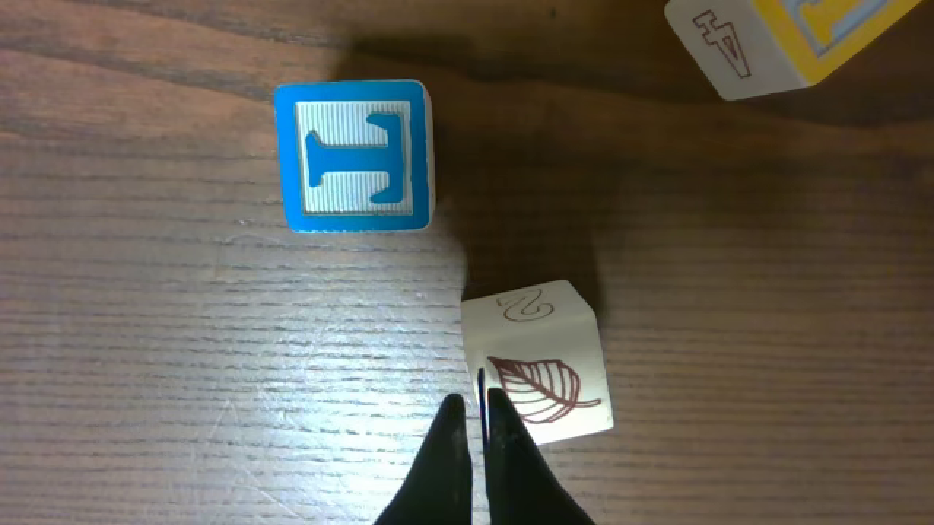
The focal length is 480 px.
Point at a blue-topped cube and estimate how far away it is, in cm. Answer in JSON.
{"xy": [355, 124], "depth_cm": 9.4}
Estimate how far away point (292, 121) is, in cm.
9.3
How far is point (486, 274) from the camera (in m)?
0.133
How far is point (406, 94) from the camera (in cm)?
9.3
